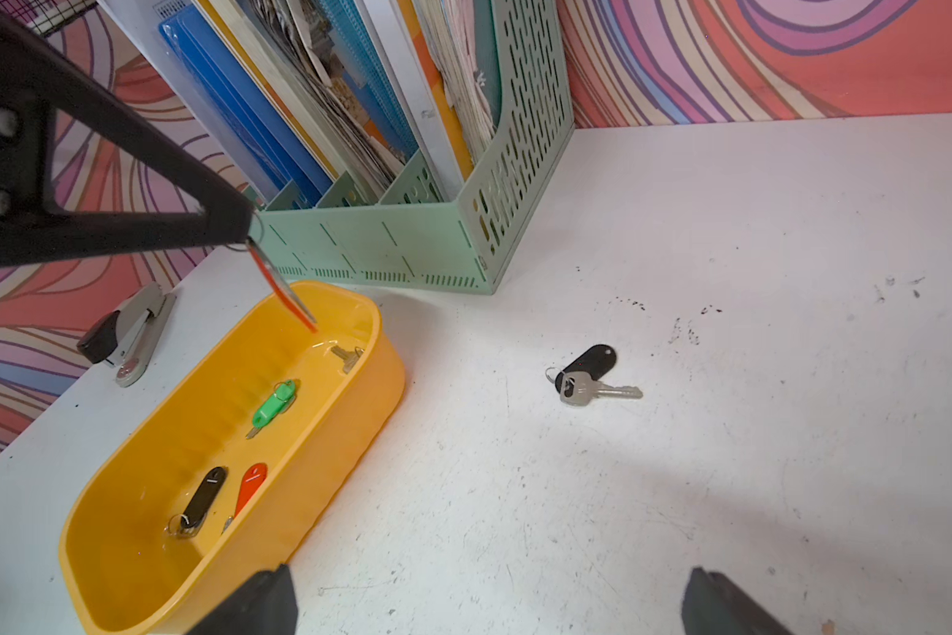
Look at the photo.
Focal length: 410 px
* **left/right shift for the yellow box seen at [348, 434]:** Left by 10.7 cm.
* **end effector to the yellow box seen at [348, 434] axial:** 17.7 cm.
